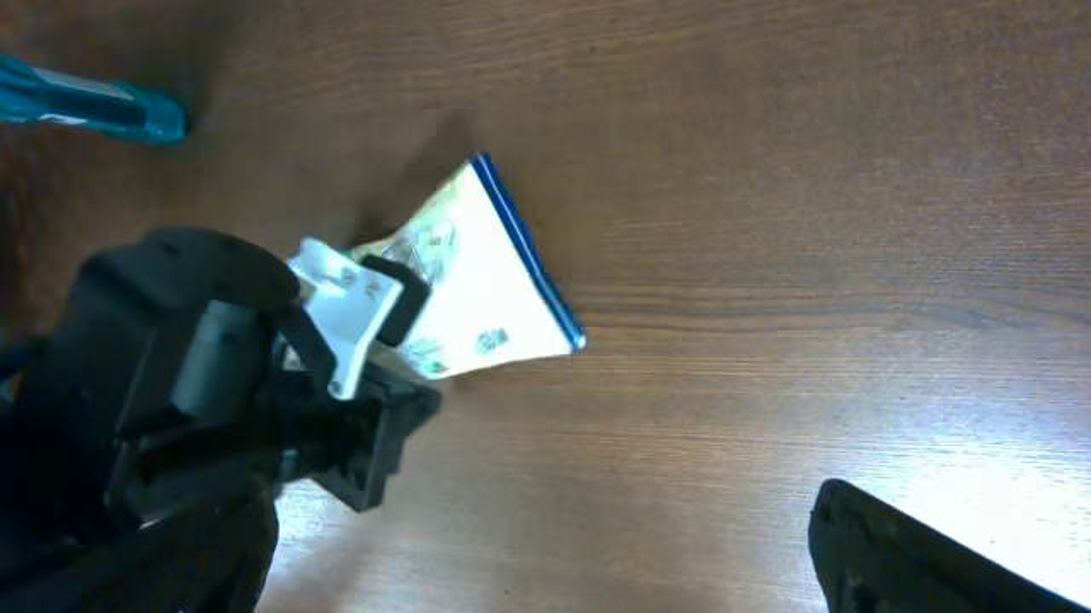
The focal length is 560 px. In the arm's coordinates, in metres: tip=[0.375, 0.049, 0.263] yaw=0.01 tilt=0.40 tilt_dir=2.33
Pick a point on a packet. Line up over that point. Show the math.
Packet: at (495, 280)
Going straight down, the gripper lands at: (659, 302)
Gap right in the picture ≈ -0.105 m
Gap up in the picture ≈ 0.013 m
Picture right, in the arm's axes = (cos(yaw), sin(yaw)) = (cos(0.01), sin(0.01)) = (1.000, 0.010)
Picture up, in the arm's axes = (-sin(yaw), cos(yaw)) = (-0.010, 1.000)
Move = gap right × picture right + gap up × picture up = -0.105 × (1.000, 0.010) + 0.013 × (-0.010, 1.000) = (-0.105, 0.012) m
Target = tip + move = (0.375, 0.049) + (-0.105, 0.012) = (0.270, 0.061) m
Length of the move = √((-0.105)² + 0.012²) = 0.106 m
Already lined up (within 0.02 m)? 0.106 ≥ 0.02, so no
